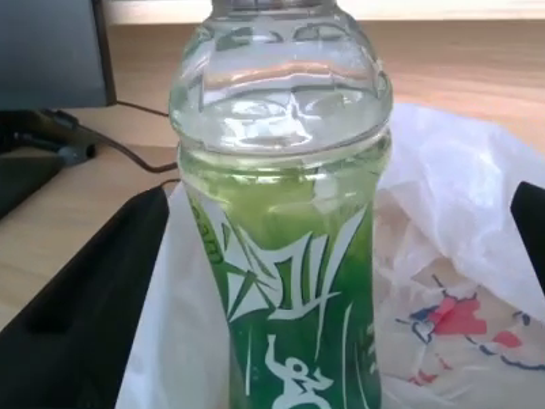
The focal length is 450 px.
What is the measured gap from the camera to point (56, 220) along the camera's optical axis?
468 millimetres

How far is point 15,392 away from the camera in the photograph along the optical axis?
2.73 inches

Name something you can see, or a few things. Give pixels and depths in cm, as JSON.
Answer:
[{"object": "bottle", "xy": [286, 246], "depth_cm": 14.0}, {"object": "bag", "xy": [477, 189], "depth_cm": 28.7}]

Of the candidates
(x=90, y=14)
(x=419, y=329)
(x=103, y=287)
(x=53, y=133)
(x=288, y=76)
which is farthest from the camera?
(x=53, y=133)

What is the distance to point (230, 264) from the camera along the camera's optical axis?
15.3 centimetres

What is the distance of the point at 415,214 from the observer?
30.1 centimetres

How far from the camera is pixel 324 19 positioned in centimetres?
11.8

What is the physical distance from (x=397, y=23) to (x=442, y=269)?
0.253 metres

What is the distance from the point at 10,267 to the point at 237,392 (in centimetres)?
29.5

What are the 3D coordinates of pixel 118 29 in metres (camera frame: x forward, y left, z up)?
(0.533, 0.173, 0.199)

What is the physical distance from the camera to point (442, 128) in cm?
28.3

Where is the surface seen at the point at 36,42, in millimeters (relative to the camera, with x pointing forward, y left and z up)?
(398, 197, 135)

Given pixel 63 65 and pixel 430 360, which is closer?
pixel 430 360

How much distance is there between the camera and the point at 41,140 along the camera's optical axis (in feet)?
1.965

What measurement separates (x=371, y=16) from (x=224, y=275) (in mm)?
278

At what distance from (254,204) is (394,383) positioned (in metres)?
0.171

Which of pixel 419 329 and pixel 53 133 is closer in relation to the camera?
pixel 419 329

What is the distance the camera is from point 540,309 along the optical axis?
269mm
